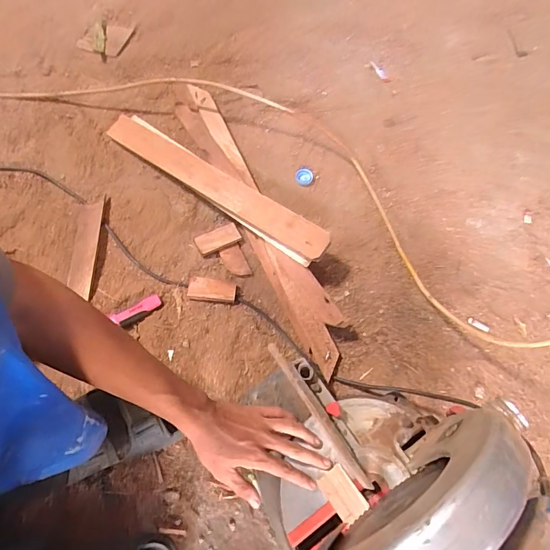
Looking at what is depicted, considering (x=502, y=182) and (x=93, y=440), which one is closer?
(x=93, y=440)

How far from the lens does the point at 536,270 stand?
69.7 cm

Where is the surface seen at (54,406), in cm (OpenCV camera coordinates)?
(-16.5, 9.9, 28.8)

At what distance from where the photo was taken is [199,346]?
24.39 inches

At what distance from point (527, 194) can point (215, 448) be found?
724 mm

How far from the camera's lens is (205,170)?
717 millimetres

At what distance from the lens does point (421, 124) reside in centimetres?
80.7

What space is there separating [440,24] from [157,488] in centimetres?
123.7

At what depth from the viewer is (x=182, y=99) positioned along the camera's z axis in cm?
84.6

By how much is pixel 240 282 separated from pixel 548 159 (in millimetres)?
677

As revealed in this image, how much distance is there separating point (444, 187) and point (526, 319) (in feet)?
0.914

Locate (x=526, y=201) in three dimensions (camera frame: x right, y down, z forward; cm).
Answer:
(48.1, -14.0, 73.4)

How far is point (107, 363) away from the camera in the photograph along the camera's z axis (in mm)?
396

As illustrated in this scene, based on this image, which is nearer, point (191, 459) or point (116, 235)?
point (191, 459)

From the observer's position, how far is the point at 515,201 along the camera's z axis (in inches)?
28.84

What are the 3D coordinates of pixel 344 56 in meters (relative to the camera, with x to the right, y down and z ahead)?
(0.174, -0.550, 0.965)

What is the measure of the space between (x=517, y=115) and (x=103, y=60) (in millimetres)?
983

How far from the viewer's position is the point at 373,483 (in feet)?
1.611

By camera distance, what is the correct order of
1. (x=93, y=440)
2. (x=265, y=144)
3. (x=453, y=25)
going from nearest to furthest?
(x=93, y=440)
(x=265, y=144)
(x=453, y=25)

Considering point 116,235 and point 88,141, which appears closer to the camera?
point 116,235

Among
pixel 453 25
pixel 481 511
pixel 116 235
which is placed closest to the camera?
pixel 481 511

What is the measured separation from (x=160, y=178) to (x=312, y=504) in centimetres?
62.8

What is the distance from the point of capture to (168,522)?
500 mm
